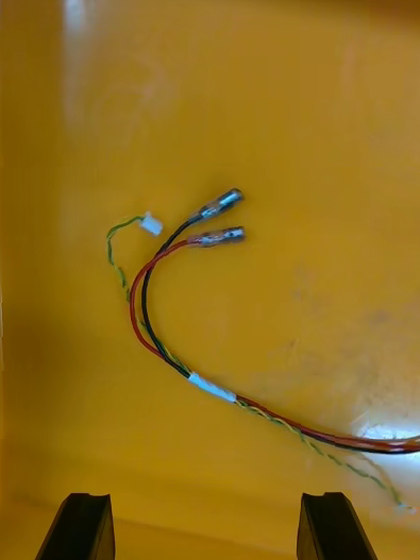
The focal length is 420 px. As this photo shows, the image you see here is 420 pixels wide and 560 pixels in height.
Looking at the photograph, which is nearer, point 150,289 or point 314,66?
point 314,66

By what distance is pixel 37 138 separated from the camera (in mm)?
162

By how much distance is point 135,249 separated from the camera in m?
0.174

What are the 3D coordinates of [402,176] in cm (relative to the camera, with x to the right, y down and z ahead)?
(7.1, -3.8, 15.6)

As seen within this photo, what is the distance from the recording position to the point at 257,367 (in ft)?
0.619

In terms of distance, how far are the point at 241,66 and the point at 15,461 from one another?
222 millimetres

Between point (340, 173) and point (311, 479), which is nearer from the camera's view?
point (340, 173)

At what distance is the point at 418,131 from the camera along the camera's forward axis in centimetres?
15.0

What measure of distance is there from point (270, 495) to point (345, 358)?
0.090 metres

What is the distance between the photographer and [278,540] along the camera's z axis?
0.743 feet

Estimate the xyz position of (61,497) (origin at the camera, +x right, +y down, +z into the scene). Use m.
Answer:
(-0.084, 0.123, 0.229)

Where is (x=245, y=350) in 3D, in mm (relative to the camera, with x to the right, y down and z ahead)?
(16, 31, 186)

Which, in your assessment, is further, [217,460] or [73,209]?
[217,460]

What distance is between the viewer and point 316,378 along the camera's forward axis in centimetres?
18.8

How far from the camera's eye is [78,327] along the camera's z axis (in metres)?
0.189

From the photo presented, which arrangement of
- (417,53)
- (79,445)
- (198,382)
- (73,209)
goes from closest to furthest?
(417,53), (73,209), (198,382), (79,445)

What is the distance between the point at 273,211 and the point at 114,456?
0.149m

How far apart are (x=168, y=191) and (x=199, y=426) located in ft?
0.373

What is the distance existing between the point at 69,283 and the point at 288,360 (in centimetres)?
10.2

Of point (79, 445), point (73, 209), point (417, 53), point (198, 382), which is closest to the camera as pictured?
point (417, 53)

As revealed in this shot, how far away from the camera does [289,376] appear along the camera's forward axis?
0.189 m

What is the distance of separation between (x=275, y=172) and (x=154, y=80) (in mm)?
54

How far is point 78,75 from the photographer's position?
0.153 meters
